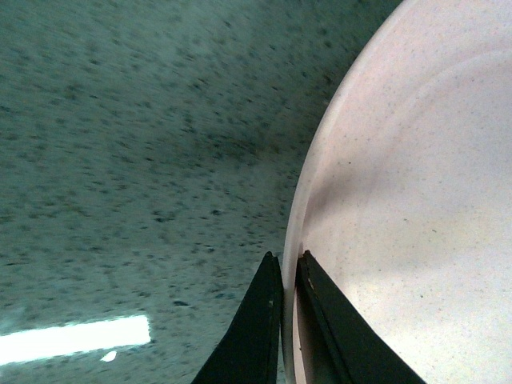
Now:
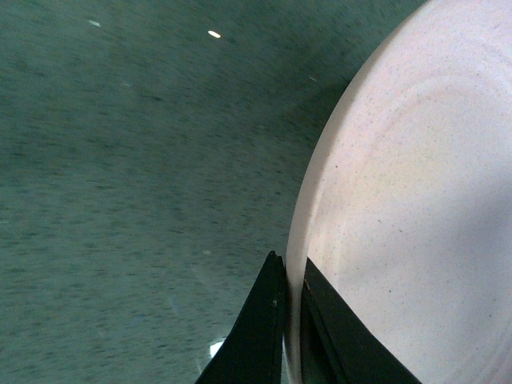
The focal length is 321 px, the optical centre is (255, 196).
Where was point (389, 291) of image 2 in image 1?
moved
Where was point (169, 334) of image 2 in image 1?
out of view
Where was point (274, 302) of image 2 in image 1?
on the gripper
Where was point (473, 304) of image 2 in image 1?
out of view
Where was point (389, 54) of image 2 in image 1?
moved
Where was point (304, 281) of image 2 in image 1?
on the gripper
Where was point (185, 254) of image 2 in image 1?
out of view
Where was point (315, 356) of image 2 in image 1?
on the gripper
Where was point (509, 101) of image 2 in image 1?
out of view
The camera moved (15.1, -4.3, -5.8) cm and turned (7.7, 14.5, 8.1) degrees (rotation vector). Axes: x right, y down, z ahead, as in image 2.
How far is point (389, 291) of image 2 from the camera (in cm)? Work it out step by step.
Match in image 1: it moved, so can't triangulate
Estimated depth ≈ 12.8 cm
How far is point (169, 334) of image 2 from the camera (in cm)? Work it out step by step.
Match in image 1: out of view, so can't triangulate
Estimated depth ≈ 22.1 cm
